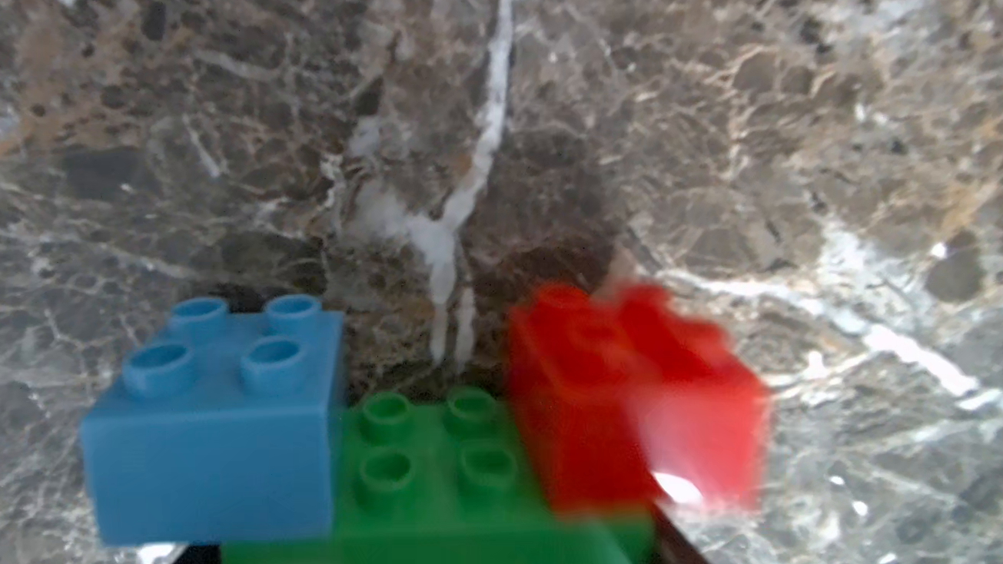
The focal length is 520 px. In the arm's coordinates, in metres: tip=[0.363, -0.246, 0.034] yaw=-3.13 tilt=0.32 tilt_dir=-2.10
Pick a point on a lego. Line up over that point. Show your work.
Lego: at (421, 502)
Going straight down, the gripper lands at: (429, 523)
Offset right in the picture ~ -0.004 m
Offset up in the picture ~ 0.015 m
Picture right, in the arm's axes = (cos(yaw), sin(yaw)) = (cos(-3.13), sin(-3.13)) = (-1.000, -0.012)
Picture up, in the arm's axes = (-sin(yaw), cos(yaw)) = (0.012, -1.000)
Move = offset right * picture right + offset up * picture up = -0.004 * (-1.000, -0.012) + 0.015 * (0.012, -1.000) = (0.004, -0.015) m
New position = tip + move = (0.363, -0.246) + (0.004, -0.015) = (0.367, -0.261) m
Length of the move = sqrt(0.004**2 + (-0.015)**2) = 0.016 m
Lined up already (within 0.02 m)? 0.016 < 0.02, so yes
